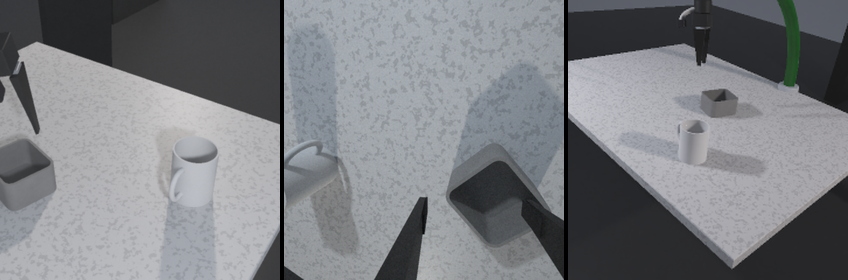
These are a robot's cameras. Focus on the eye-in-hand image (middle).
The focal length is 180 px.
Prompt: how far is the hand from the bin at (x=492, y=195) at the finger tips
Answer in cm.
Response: It measures 19.5 centimetres.

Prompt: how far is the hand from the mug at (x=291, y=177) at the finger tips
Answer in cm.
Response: It measures 27.0 centimetres.

